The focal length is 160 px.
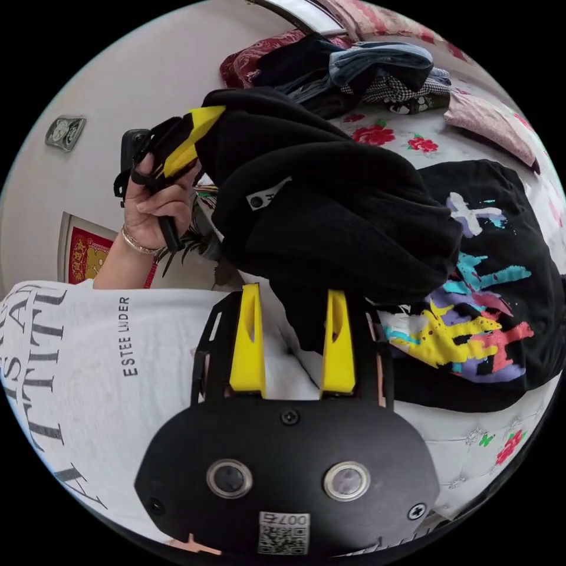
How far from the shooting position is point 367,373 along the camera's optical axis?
6.0 centimetres

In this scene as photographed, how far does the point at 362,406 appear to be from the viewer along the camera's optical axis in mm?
44

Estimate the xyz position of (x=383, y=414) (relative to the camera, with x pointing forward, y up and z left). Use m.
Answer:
(0.040, -0.043, -0.034)

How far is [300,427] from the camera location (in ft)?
0.13

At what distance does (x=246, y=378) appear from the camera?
0.06m

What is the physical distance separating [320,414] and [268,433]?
18mm

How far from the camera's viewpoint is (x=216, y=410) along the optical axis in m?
0.04

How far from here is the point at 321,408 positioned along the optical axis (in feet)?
0.15

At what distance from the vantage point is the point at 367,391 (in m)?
0.05

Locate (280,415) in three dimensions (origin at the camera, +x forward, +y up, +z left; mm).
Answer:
(44, -41, 1)

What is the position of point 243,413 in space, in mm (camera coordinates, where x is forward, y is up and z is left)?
(45, -41, 13)

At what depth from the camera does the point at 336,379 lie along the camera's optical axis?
0.06 m

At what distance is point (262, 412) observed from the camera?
0.148ft

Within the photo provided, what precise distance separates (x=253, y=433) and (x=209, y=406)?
19 millimetres

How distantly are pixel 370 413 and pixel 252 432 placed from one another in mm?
39
